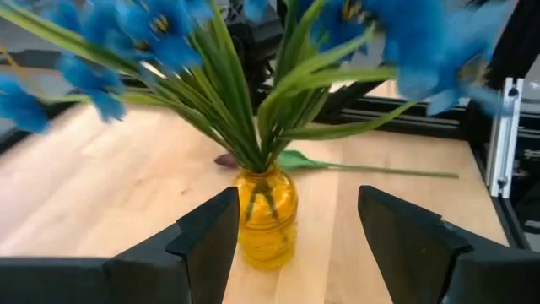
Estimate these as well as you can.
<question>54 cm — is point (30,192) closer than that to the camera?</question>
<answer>yes</answer>
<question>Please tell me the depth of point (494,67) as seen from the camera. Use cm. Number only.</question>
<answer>34.7</answer>
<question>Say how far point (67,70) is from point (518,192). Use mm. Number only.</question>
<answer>604</answer>
